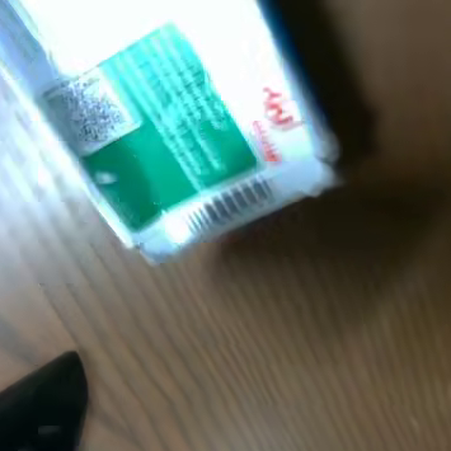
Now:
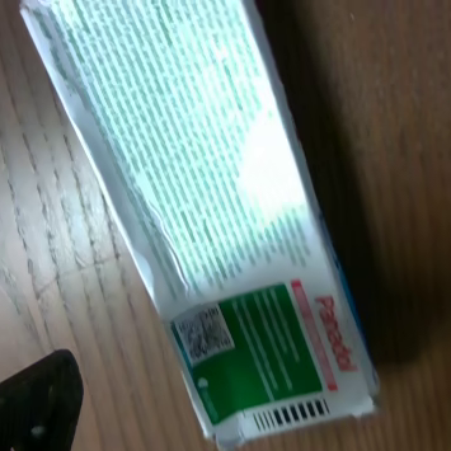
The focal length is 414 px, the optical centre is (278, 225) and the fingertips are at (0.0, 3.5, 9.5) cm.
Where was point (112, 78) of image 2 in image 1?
out of view
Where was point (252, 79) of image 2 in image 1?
out of view
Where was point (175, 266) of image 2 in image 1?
[19, 14]
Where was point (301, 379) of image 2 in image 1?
[229, 153]
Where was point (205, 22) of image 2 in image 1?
out of view
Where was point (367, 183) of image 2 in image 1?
out of view
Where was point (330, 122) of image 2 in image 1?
out of view
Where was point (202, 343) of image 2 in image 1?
[89, 125]
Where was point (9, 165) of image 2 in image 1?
out of view
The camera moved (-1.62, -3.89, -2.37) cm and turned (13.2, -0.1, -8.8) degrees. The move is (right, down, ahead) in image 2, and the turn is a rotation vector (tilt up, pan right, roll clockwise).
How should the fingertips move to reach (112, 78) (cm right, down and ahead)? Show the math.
Same point in image 1: out of view, so can't triangulate
Depth ≈ 9.8 cm
Right of the camera = (x − centre x) × depth ÷ focal length = (112 − 278) × 9.8 ÷ 414 = -3.9 cm
Down from the camera = (y − centre y) × depth ÷ focal length = (78 − 225) × 9.8 ÷ 414 = -3.5 cm
Offset = (right, down, depth) − fingertips = (-3.9, -3.5, 9.8) − (0.0, 3.5, 9.5) = (-3.9, -7.0, 0.3) cm
If I closed now, would that point be between the fingertips? no
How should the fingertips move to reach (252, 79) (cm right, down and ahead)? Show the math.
Same point in image 1: out of view, so can't triangulate
Depth ≈ 9.5 cm
Right of the camera = (x − centre x) × depth ÷ focal length = (252 − 278) × 9.5 ÷ 414 = -0.6 cm
Down from the camera = (y − centre y) × depth ÷ focal length = (79 − 225) × 9.5 ÷ 414 = -3.4 cm
Offset = (right, down, depth) − fingertips = (-0.6, -3.4, 9.5) − (0.0, 3.5, 9.5) = (-0.6, -6.9, 0.0) cm
If I closed now, would that point be between the fingertips? no
